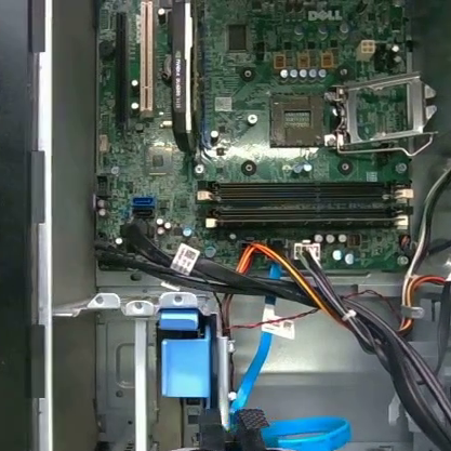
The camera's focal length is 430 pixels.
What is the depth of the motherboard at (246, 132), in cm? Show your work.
Actual size ~ 23.4 cm
Edge pixels: (100, 130), (410, 136)
Apparent size = sqrt((410 - 100)**2 + (136 - 130)**2) = 310 px
Depth = focal length * actual size / apparent size = 430 * 23.4 / 310 = 32.5 cm
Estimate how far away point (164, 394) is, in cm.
19.3
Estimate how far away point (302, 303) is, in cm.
28.6
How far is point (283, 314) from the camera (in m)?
0.306
